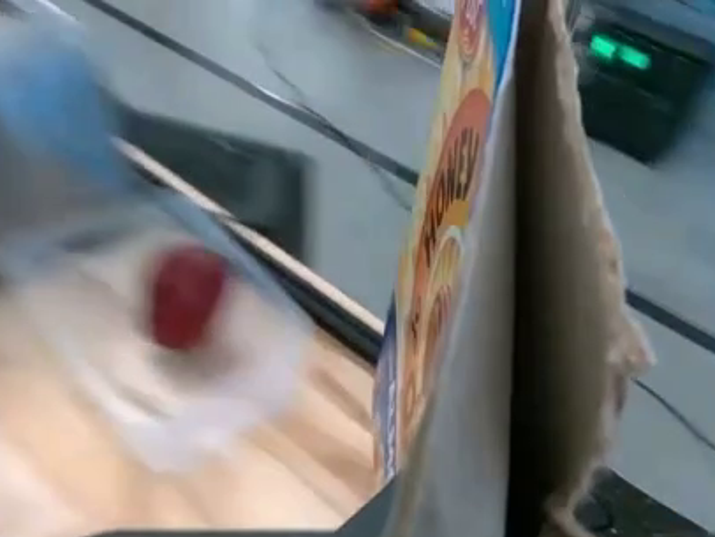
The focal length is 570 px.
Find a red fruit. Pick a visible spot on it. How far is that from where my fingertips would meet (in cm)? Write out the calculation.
Where the fingertips would meet: pixel (491, 418), depth ≈ 10.9 cm
Red fruit: pixel (189, 275), depth ≈ 42.7 cm
Ahead = object depth − fingertip depth = 42.7 − 10.9 = 31.8 cm
Right of the fingertips ≈ -19.5 cm
Down from the fingertips ≈ -5.2 cm
Distance = √(ahead² + right² + down²) = √(31.8² + (-19.5)² + (-5.2)²) = 37.7 cm
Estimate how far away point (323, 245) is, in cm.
182.1
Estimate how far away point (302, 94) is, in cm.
254.8
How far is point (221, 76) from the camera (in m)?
2.540
